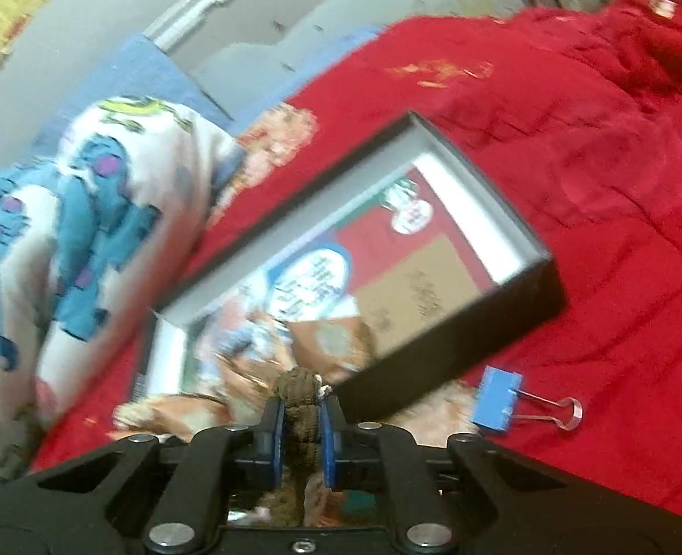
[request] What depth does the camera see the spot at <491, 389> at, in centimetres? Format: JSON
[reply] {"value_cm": 17.9}
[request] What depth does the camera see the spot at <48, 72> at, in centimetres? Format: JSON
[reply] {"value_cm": 97.0}
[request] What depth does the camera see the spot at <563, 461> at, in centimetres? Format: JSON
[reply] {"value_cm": 14.4}
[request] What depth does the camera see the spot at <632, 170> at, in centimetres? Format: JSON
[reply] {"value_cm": 20.4}
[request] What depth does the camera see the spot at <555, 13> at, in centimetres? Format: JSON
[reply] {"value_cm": 42.1}
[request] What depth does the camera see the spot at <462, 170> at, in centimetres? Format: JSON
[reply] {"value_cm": 28.8}
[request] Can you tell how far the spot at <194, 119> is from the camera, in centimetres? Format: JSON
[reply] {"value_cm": 67.2}
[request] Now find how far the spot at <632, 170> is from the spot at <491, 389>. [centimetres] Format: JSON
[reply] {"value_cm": 15.1}
